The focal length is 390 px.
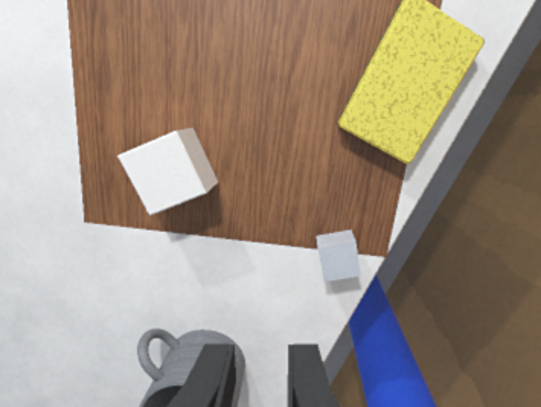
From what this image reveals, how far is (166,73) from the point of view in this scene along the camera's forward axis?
1.169ft

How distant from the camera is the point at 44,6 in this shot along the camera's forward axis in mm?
353

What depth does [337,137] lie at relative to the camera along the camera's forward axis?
35.7cm

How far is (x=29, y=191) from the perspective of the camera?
0.391m

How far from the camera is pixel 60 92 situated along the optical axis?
36.7 centimetres

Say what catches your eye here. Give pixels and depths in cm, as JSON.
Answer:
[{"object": "cube", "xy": [339, 255], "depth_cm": 34.5}, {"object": "sponge", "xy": [410, 78], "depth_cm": 31.4}]

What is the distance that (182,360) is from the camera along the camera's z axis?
0.361m

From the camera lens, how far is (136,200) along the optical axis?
1.261 feet

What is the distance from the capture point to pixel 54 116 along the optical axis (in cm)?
37.3
